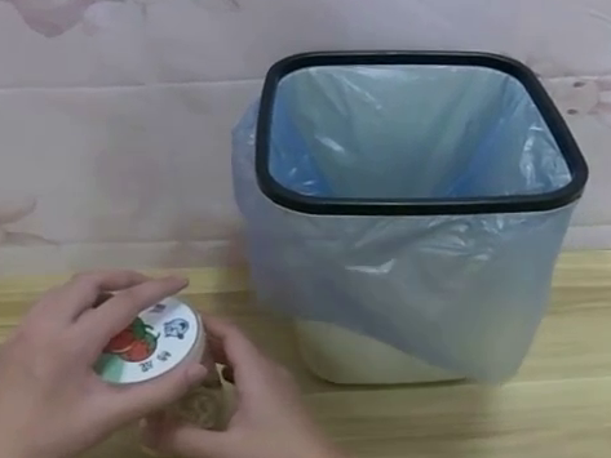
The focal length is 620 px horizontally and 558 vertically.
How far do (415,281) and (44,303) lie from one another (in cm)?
23.3

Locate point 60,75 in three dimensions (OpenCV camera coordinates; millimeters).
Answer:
(-204, -144, 541)

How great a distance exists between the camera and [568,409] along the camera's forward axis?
1.772ft

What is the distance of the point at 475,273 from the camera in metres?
0.374

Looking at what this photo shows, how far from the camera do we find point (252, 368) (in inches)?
16.99

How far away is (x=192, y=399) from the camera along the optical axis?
50.1 cm

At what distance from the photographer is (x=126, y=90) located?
561mm

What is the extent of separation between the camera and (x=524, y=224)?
36.9 cm

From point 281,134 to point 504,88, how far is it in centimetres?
20.4

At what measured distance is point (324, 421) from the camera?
54.6 centimetres

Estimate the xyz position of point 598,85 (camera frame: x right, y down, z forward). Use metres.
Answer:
(0.286, -0.155, 0.574)

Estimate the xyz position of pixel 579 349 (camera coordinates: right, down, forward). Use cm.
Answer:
(26.9, 13.1, 58.8)

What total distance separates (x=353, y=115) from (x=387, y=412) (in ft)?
0.949

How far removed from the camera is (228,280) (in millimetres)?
695

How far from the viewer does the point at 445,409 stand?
0.540 meters
